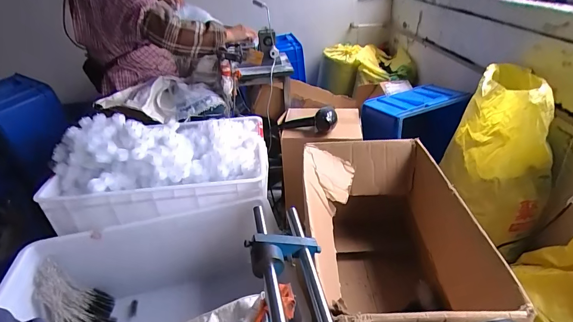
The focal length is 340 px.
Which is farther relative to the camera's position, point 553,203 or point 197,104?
point 197,104

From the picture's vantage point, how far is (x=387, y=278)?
0.893 metres

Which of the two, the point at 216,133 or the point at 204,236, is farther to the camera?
the point at 216,133

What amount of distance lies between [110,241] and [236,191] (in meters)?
0.355

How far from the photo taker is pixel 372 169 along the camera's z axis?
3.050ft

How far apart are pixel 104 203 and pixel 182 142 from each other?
11.24 inches

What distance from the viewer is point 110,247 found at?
0.898 meters

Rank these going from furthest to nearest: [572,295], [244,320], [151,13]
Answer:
[151,13], [572,295], [244,320]

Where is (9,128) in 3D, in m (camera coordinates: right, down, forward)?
(-1.301, -0.151, 1.586)

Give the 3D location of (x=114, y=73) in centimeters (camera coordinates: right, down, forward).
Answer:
(-68.2, -34.8, 134.0)

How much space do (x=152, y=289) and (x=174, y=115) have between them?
643 mm

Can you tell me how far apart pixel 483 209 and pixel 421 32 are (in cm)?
131.6

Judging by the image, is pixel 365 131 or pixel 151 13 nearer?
pixel 151 13

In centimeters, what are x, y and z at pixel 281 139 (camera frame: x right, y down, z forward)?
(-1.9, -8.5, 131.9)

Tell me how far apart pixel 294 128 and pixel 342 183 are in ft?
1.568

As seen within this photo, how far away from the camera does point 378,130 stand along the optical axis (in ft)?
4.383

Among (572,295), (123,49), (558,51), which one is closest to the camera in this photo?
(572,295)

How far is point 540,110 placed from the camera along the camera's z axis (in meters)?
0.827

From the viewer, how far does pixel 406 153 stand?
3.038 feet

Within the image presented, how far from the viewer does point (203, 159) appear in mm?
1008

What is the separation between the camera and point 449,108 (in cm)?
129.4

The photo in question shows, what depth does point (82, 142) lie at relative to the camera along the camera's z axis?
3.220 feet

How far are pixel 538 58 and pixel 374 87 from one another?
774 millimetres
